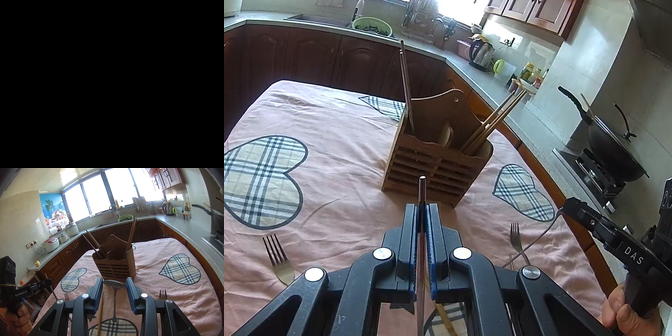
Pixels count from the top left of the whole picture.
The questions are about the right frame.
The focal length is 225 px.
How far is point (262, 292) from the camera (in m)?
0.173
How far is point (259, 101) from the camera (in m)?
0.442
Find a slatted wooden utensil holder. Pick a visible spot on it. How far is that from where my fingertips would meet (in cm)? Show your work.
Where the fingertips would meet: at (419, 210), depth ≈ 13.1 cm
Slatted wooden utensil holder: at (436, 165), depth ≈ 35.6 cm
Forward = object depth − fingertip depth = 35.6 − 13.1 = 22.5 cm
Right of the fingertips ≈ 2.7 cm
Down from the fingertips ≈ -1.4 cm
Total distance = √(forward² + right² + down²) = √(22.5² + 2.7² + (-1.4)²) = 22.7 cm
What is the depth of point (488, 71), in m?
1.752
